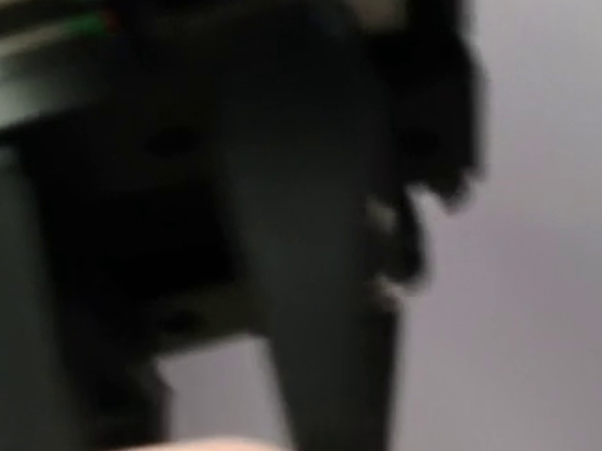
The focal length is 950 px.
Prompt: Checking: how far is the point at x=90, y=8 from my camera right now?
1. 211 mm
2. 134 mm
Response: 2.

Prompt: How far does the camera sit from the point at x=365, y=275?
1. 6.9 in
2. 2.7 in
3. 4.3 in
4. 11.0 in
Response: 3.

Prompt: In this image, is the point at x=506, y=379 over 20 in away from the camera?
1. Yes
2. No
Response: 1.

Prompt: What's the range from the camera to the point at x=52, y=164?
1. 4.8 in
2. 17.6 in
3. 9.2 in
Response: 1.

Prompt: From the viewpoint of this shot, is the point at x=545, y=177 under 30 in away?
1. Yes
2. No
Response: 1.

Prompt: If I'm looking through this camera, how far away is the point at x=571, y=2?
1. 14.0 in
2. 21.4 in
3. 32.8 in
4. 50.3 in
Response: 2.

